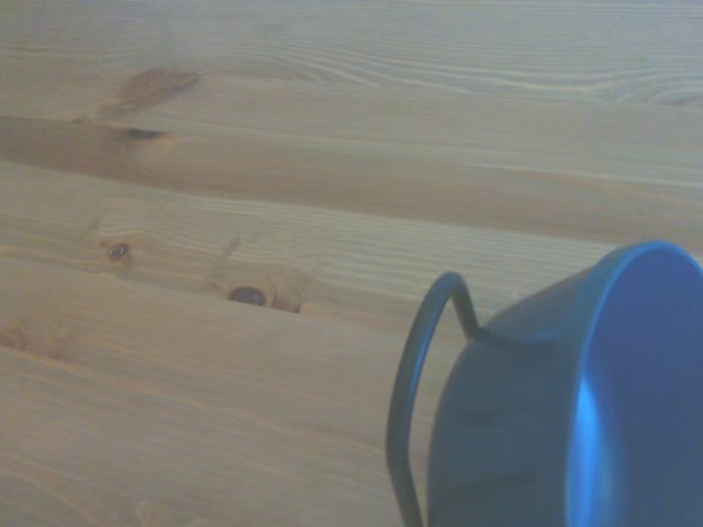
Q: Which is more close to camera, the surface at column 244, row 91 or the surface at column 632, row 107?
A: the surface at column 632, row 107
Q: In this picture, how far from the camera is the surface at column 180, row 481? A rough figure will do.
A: 0.27 m
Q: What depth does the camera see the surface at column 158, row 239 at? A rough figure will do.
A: 0.34 m
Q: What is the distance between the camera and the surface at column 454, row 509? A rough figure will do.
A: 0.15 m
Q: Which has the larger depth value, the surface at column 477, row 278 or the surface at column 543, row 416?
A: the surface at column 477, row 278
